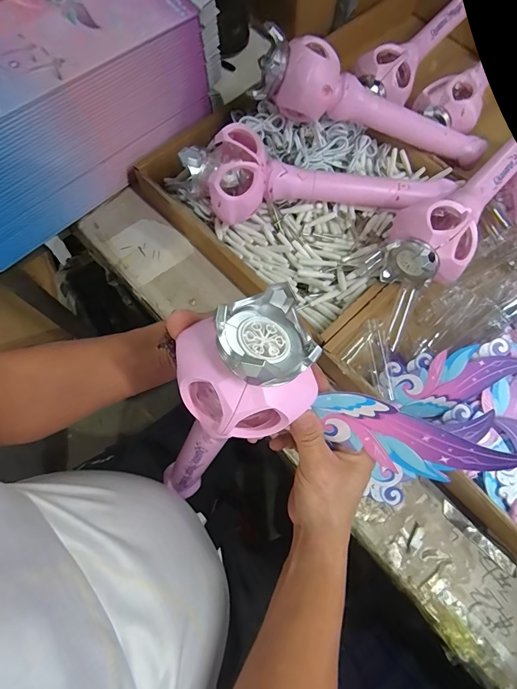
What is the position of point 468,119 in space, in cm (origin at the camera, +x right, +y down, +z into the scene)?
(32.6, -34.9, 54.9)

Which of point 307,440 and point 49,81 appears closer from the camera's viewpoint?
point 307,440

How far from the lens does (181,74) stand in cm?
50.1

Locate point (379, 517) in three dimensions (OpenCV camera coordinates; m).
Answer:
(0.142, 0.204, 0.417)

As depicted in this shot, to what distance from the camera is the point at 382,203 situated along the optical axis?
48.7cm

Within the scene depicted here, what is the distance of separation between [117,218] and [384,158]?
426 millimetres

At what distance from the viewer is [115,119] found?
1.553ft

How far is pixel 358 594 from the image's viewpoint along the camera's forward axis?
103.1 cm

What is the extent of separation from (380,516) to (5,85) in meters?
0.64

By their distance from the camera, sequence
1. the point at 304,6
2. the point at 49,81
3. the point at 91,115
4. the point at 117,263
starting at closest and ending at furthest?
the point at 49,81
the point at 91,115
the point at 117,263
the point at 304,6

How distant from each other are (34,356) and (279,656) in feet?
1.03

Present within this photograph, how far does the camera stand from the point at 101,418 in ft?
3.67

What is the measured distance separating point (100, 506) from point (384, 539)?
1.016ft

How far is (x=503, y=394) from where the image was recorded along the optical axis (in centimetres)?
40.3

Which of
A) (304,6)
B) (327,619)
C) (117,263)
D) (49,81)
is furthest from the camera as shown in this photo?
(304,6)

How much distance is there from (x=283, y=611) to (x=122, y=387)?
0.24m

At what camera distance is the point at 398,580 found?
0.40 metres

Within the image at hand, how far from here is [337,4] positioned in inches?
24.06

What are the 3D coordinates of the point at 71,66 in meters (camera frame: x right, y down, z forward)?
(-0.213, -0.318, 0.404)

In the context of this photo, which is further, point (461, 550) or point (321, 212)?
point (321, 212)

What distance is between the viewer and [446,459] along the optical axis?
0.25 m

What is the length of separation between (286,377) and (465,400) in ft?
0.94
